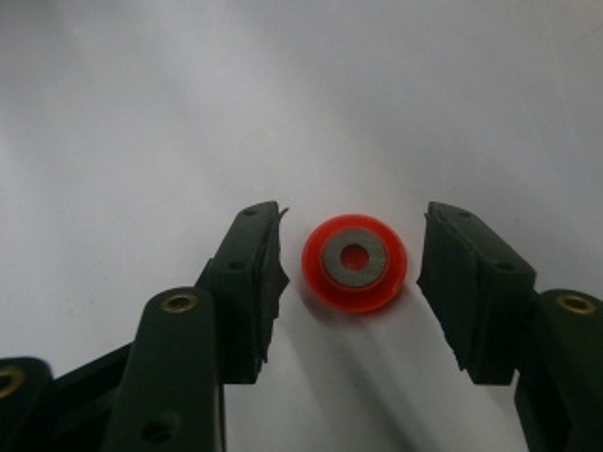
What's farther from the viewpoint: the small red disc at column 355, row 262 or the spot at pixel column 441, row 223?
small red disc at column 355, row 262
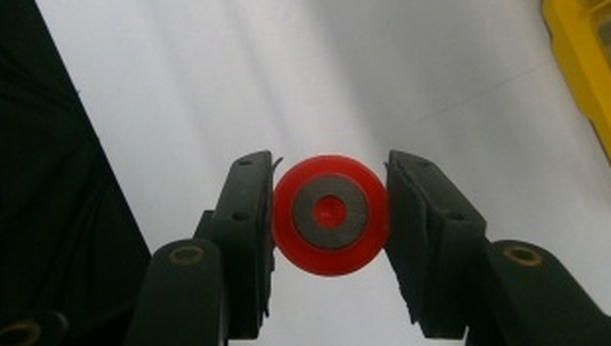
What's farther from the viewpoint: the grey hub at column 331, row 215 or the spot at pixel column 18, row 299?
spot at pixel column 18, row 299
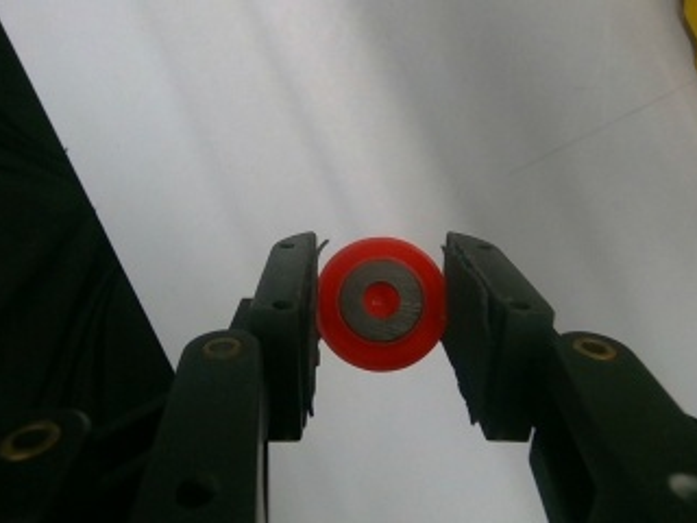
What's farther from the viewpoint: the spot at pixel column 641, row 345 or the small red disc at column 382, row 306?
spot at pixel column 641, row 345
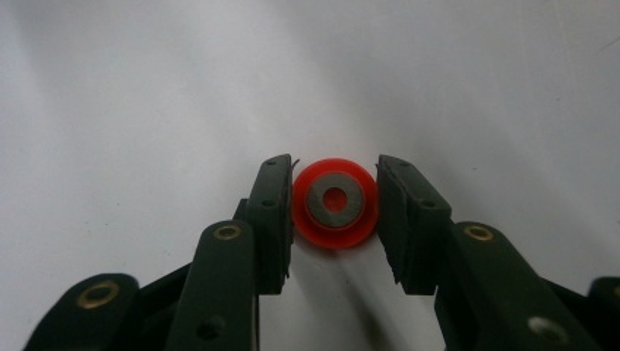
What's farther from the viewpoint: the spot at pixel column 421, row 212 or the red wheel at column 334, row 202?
red wheel at column 334, row 202
